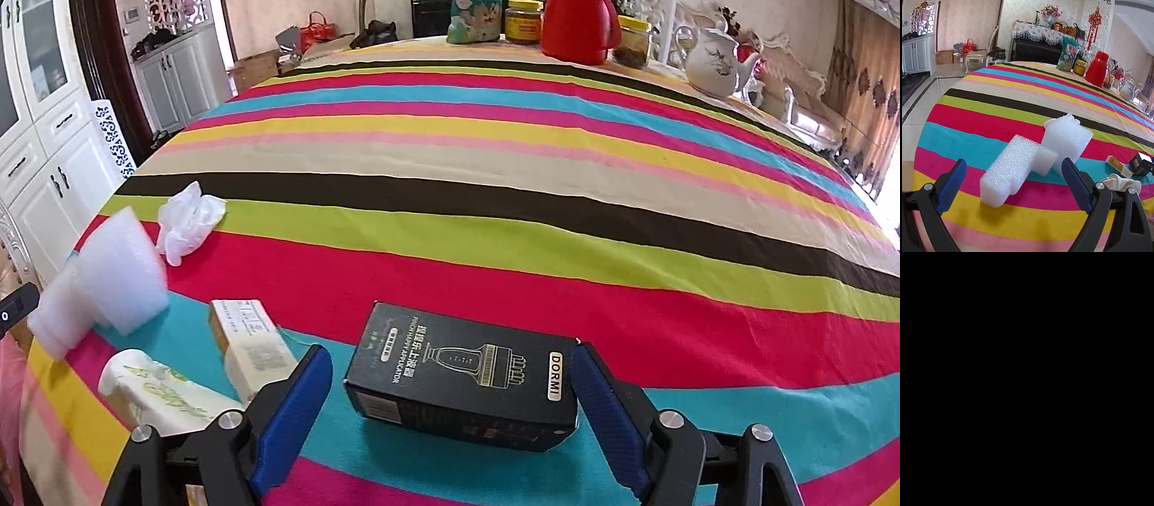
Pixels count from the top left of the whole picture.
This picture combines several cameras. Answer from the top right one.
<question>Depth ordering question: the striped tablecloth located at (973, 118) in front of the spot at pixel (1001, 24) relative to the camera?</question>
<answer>yep</answer>
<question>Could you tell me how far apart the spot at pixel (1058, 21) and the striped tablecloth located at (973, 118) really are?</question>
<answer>approx. 2.88 metres</answer>
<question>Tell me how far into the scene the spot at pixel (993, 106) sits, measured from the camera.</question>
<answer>approx. 0.30 metres</answer>
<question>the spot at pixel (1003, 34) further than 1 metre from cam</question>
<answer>yep</answer>
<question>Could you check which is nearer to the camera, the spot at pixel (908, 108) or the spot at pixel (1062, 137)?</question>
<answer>the spot at pixel (1062, 137)</answer>
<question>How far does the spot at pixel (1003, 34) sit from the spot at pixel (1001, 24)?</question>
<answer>approx. 0.25 metres</answer>
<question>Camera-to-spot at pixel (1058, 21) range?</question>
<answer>approx. 1.97 metres</answer>
